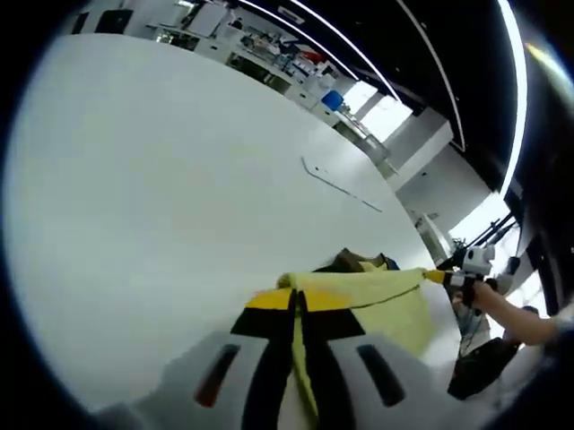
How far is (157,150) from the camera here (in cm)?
15.4

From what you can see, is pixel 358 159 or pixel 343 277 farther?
pixel 358 159

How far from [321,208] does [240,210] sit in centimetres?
14.5

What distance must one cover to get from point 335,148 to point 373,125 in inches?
235.39

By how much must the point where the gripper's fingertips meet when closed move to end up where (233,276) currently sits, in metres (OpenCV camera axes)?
(-0.045, 0.001, 0.011)

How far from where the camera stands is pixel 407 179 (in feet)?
13.635

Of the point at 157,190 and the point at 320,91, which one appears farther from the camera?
the point at 320,91

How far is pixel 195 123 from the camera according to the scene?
0.739 feet

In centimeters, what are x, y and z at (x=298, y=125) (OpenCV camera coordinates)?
(1.0, -25.5, 53.2)

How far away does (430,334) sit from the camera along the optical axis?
9.21 inches

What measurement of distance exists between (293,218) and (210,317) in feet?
0.502

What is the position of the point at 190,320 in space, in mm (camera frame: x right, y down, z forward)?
(-67, 71, 93)

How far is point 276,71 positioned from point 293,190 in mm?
2372

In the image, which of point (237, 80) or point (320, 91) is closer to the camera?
point (237, 80)

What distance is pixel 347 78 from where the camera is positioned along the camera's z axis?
6.238 m

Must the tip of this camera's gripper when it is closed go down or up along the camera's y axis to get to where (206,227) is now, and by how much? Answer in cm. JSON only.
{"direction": "up", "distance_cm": 3.6}

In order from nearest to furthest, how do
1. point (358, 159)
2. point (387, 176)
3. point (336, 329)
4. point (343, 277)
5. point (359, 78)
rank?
1. point (336, 329)
2. point (343, 277)
3. point (358, 159)
4. point (387, 176)
5. point (359, 78)

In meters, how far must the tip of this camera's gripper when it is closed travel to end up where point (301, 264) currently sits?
0.066

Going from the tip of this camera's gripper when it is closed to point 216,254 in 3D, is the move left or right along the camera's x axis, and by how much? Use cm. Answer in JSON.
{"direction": "left", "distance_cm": 5.9}

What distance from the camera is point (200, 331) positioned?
92 millimetres

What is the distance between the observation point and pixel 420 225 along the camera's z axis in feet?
8.137

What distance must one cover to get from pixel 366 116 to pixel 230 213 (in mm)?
6989

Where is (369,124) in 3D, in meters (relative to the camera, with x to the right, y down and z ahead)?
(2.512, -2.917, 5.589)

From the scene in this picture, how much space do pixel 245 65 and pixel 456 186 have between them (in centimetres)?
536.8

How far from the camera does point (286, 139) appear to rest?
39.4cm

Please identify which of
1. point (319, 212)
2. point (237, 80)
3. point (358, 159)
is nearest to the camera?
point (319, 212)

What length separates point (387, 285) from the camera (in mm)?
229
